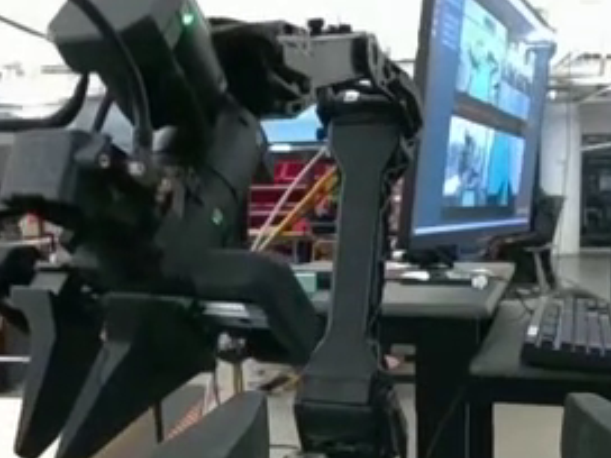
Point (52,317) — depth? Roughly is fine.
13 inches
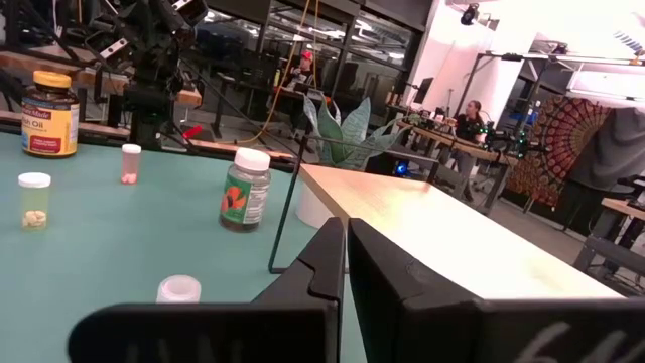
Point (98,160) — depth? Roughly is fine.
23 inches
